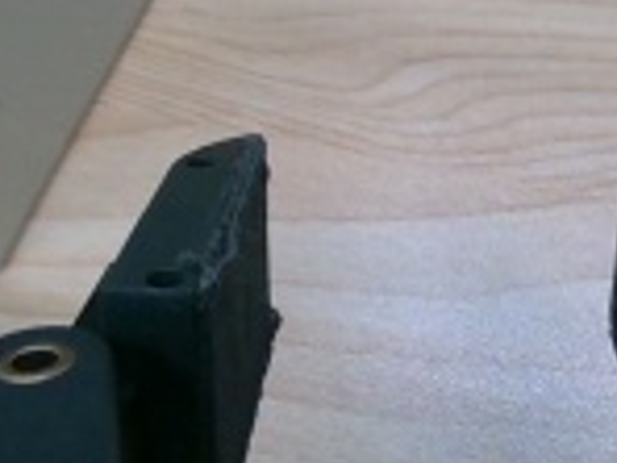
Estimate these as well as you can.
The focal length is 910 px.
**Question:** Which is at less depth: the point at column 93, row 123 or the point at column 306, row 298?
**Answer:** The point at column 306, row 298.

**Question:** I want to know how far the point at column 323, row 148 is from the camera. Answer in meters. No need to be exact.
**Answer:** 0.18 meters.

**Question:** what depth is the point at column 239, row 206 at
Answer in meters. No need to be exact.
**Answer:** 0.09 meters.

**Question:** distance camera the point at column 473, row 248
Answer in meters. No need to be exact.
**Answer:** 0.16 meters.

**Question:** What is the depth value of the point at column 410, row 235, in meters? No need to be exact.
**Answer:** 0.16 meters.

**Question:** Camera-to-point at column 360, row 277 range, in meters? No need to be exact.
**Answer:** 0.16 meters.

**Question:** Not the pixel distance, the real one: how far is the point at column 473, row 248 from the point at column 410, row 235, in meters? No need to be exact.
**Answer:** 0.01 meters.

